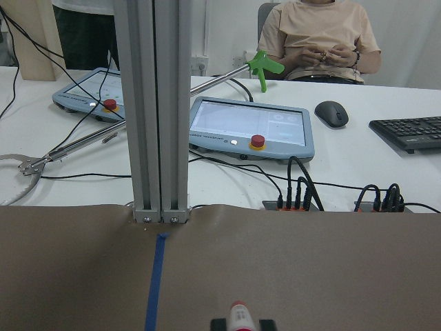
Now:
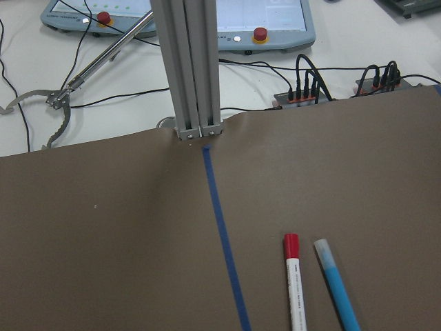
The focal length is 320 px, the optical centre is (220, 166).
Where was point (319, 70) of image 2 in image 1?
[315, 184]
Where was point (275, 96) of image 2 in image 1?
[263, 202]
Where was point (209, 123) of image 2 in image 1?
[172, 207]
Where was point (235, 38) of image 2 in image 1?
[232, 141]
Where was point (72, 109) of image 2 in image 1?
[41, 179]
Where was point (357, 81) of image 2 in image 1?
[355, 202]
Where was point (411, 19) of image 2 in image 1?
[413, 155]
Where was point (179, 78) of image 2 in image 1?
[140, 141]
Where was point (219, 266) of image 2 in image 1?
out of view
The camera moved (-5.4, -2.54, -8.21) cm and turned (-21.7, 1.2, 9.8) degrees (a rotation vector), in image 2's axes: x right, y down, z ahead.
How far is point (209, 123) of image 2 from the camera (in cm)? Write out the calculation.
Same point in image 1: (172, 207)
Lens distortion: small
With the camera's turn undone = (172, 207) rotated by (21.7, -1.2, -9.8) degrees = (161, 93)
Disparity in x = 161 - 209 = -48 px
Pixels from centre = 161 - 220 = -59 px
Depth = (focal length × move right - pixels from centre × move ahead) / disparity = (320 × (-5.4) - (-59) × (-8.21)) / (-48) = (-1728 - 484.39) / (-48) = -2212.39 / (-48) = 46.1 cm
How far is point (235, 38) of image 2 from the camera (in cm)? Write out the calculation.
Same point in image 1: (232, 141)
Lens distortion: small
With the camera's turn undone = (232, 141) rotated by (21.7, -1.2, -9.8) degrees = (210, 8)
Disparity in y = 8 - 38 = -30 px
Pixels from centre = 8 - 166 = -158 px
Depth = (focal length × move down - pixels from centre × move ahead) / disparity = (320 × (-2.54) - (-158) × (-8.21)) / (-30) = (-812.8 - 1297.18) / (-30) = -2109.98 / (-30) = 70.3 cm
